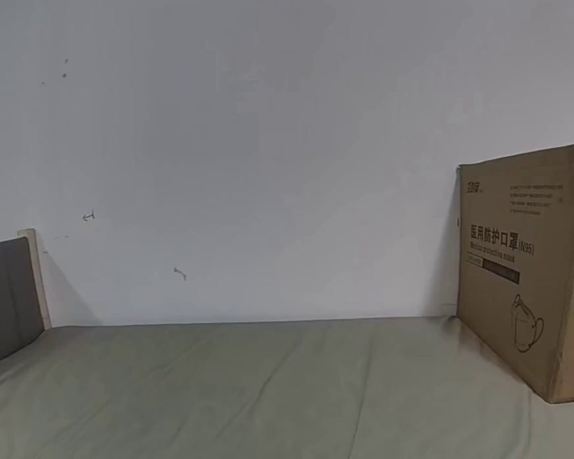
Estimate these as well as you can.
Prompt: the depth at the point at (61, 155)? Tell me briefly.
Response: I'd say 47.7 inches.

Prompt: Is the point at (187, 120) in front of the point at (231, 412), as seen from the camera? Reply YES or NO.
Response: NO

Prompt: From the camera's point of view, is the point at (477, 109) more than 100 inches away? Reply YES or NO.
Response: NO

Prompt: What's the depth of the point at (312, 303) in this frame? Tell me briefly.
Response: Roughly 46.8 inches.

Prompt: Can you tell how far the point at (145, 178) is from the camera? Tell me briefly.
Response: It's about 47.1 inches away.

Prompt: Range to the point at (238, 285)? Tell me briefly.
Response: Around 47.4 inches.

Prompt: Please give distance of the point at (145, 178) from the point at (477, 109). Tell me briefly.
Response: About 43.5 inches.

